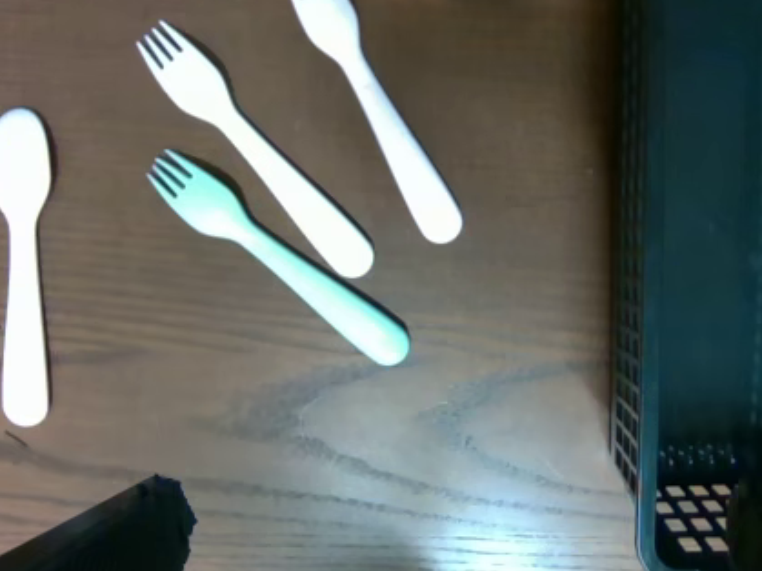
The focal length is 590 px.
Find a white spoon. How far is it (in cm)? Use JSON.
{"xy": [17, 157], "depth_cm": 29.1}
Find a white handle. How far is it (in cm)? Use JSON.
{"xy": [320, 219], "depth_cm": 29.9}
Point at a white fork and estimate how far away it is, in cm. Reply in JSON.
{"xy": [190, 80], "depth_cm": 28.9}
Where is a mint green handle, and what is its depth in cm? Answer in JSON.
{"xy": [377, 335], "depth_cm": 30.4}
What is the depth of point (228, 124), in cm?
29.5
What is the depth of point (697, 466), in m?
0.32
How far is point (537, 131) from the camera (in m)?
0.30
